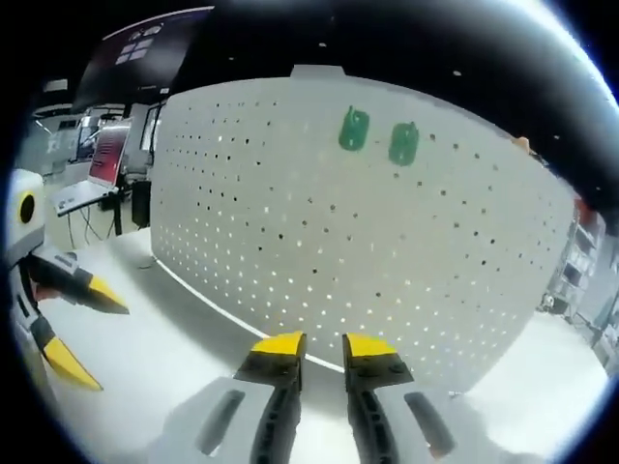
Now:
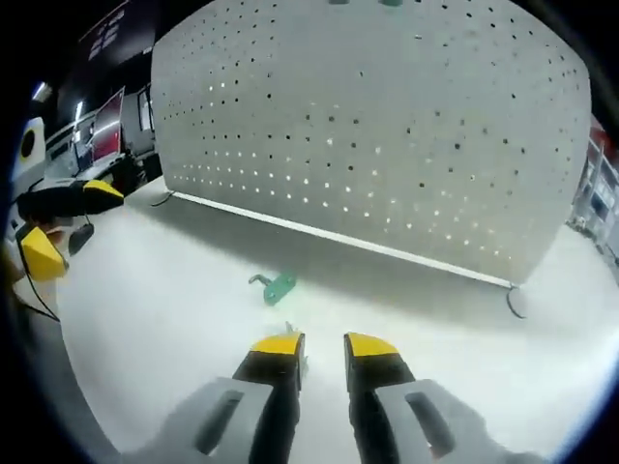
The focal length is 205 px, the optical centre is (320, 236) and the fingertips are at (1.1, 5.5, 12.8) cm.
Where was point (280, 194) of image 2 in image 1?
[260, 300]
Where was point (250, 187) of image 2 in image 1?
[234, 284]
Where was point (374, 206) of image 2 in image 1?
[351, 314]
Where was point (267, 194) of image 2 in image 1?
[248, 296]
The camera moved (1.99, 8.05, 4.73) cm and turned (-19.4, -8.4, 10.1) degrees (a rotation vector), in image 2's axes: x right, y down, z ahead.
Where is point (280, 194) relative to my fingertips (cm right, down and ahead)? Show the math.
Same point in image 1: (260, 300)
Lens distortion: too large to triangulate
Depth by eye ≈ 26.4 cm
Right of the camera ≈ -5.4 cm
Down from the camera ≈ -5.6 cm
Offset = (right, down, depth) - fingertips = (-5.4, -5.6, 26.4) - (1.1, 5.5, 12.8) = (-6.5, -11.1, 13.6) cm
Would the fingertips close on that exact spot? no
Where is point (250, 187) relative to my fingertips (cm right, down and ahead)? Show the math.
Same point in image 1: (234, 284)
Lens distortion: too large to triangulate
Depth by eye ≈ 27.5 cm
Right of the camera ≈ -10.0 cm
Down from the camera ≈ -7.1 cm
Offset = (right, down, depth) - fingertips = (-10.0, -7.1, 27.5) - (1.1, 5.5, 12.8) = (-11.1, -12.6, 14.7) cm
Would the fingertips close on that exact spot? no
